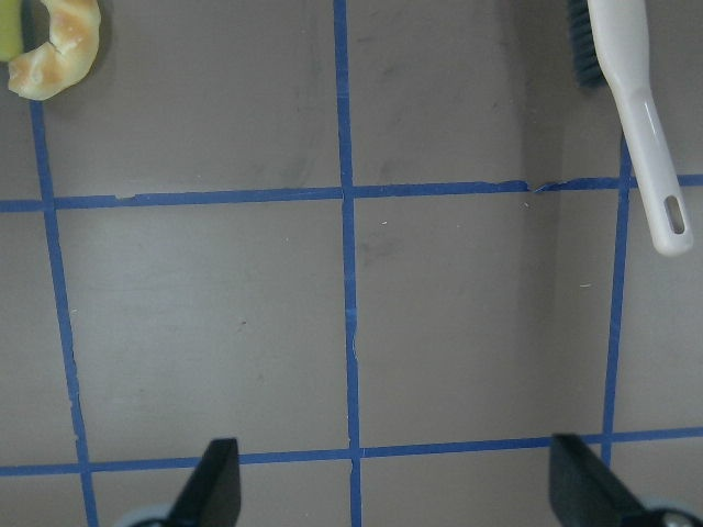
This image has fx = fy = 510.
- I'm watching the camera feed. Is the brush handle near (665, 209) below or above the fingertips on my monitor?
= above
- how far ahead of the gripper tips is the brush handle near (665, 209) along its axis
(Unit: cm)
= 20.4
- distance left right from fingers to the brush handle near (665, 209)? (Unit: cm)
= 20.7 right
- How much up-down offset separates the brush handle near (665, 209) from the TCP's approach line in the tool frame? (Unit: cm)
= 7.8 up
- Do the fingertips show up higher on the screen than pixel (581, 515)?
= yes
